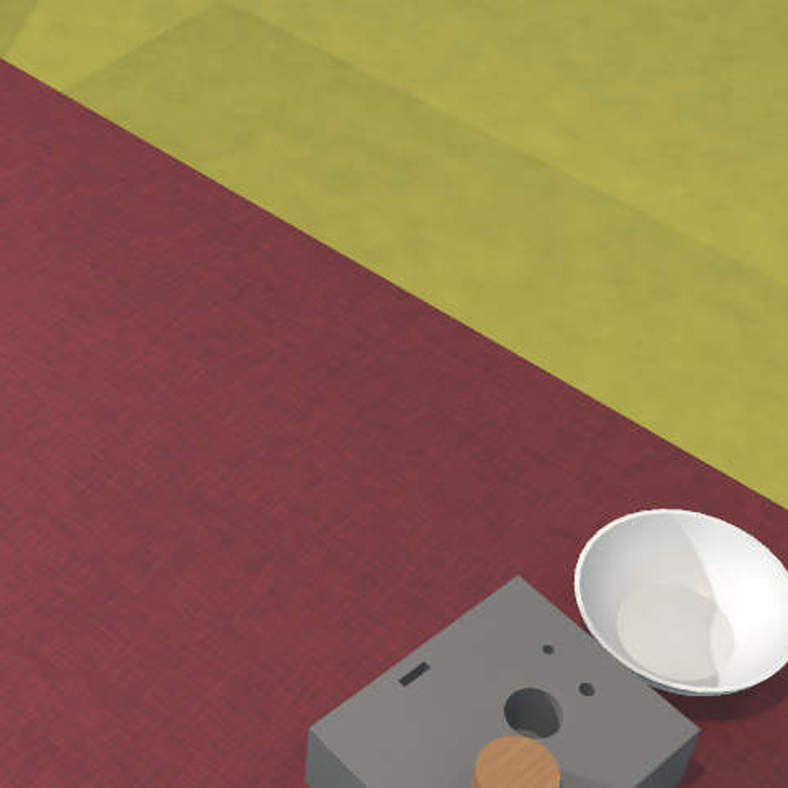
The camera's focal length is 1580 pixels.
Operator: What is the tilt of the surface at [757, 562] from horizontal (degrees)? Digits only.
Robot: 64
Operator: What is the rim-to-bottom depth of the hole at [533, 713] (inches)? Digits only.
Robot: 1.6
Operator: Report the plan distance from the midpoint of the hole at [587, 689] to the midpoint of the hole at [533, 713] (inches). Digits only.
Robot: 1.3
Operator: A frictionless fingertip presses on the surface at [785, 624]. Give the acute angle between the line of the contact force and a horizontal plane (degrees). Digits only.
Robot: 27
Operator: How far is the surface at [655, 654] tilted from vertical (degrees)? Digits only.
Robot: 90
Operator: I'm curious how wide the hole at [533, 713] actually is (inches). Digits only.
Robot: 1.2
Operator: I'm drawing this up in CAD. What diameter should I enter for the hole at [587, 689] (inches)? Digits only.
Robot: 0.3
